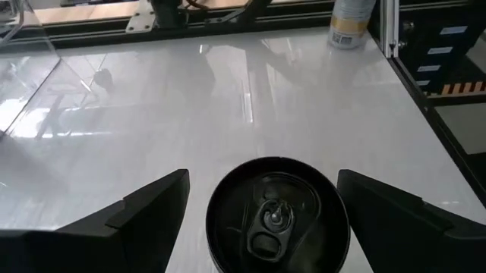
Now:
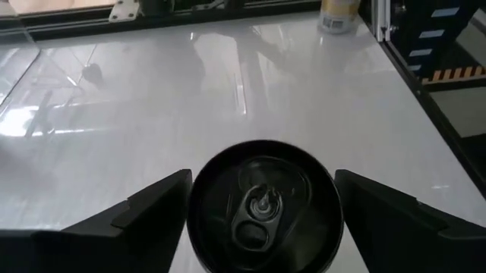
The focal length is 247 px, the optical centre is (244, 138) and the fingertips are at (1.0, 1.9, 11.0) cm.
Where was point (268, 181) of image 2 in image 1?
[281, 195]
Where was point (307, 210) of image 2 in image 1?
[316, 222]
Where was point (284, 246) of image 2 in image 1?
[295, 255]
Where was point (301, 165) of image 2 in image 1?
[311, 181]
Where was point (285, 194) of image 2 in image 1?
[296, 208]
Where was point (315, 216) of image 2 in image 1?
[322, 229]
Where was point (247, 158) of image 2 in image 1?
[260, 174]
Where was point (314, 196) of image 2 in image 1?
[322, 209]
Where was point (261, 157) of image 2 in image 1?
[274, 173]
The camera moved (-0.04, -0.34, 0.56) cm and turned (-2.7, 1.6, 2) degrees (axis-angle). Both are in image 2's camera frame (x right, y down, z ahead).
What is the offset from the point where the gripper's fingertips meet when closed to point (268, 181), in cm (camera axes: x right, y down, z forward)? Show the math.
Same point in image 1: (281, 195)
Lens distortion: small
Corrected for the turn = (281, 195) rotated by (2.7, -1.6, -2) degrees = (275, 181)
Shift in x = 275 - 268 = 7 px, too small to triangulate
Depth by eye: about 10.0 cm
Right of the camera = (x - centre x) * depth / focal length = (268 - 244) * 10.0 / 247 = 1.0 cm
Down from the camera = (y - centre y) * depth / focal length = (181 - 138) * 10.0 / 247 = 1.7 cm
From the fingertips = (right, down, depth) - fingertips = (1.0, 1.7, 10.0) - (1.0, 1.9, 11.0) = (0.0, -0.2, -1.0) cm
Is that point where the fingertips would close? yes
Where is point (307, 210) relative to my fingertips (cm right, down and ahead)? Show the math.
Same point in image 1: (316, 222)
Lens distortion: small
Corrected for the turn = (316, 222) rotated by (2.7, -1.6, -2) degrees = (310, 206)
Shift in y = 206 - 210 = -4 px, too small to triangulate
Depth by eye: about 9.5 cm
Right of the camera = (x - centre x) * depth / focal length = (307 - 244) * 9.5 / 247 = 2.4 cm
Down from the camera = (y - centre y) * depth / focal length = (210 - 138) * 9.5 / 247 = 2.8 cm
From the fingertips = (right, down, depth) - fingertips = (2.4, 2.8, 9.5) - (1.0, 1.9, 11.0) = (1.4, 0.9, -1.5) cm
Is that point where the fingertips would close? yes
